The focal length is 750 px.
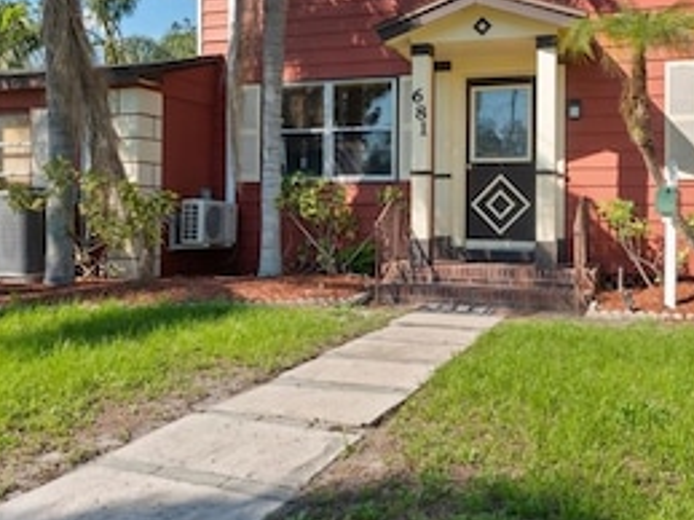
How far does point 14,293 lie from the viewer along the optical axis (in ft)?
27.1

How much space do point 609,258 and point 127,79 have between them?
6.23 metres

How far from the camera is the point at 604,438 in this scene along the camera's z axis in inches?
137

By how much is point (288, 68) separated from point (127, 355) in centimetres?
589

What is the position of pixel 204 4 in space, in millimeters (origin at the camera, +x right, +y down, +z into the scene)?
(-2007, -3696, 10759)

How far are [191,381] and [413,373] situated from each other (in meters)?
1.37

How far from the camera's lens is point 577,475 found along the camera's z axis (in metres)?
3.10

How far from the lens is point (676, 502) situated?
2834mm

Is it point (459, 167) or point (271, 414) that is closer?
point (271, 414)

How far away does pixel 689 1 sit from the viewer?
8006mm

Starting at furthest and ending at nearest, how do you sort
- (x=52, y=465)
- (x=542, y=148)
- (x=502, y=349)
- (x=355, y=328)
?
1. (x=542, y=148)
2. (x=355, y=328)
3. (x=502, y=349)
4. (x=52, y=465)

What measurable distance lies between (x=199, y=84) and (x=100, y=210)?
8.67ft

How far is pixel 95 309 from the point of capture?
691 centimetres

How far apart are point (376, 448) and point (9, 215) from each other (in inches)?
294

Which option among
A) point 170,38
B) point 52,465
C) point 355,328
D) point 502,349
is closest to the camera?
point 52,465

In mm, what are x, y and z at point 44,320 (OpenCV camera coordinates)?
(-2409, 458, 6364)

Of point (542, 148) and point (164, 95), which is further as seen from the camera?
point (164, 95)

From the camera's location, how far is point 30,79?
33.4 ft

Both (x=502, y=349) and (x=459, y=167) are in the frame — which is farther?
(x=459, y=167)

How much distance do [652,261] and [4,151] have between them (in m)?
8.78

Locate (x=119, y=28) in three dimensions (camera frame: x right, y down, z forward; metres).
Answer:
(-6.37, -6.62, 21.48)

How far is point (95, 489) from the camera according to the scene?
3.32 m

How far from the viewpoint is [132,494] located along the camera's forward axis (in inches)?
128
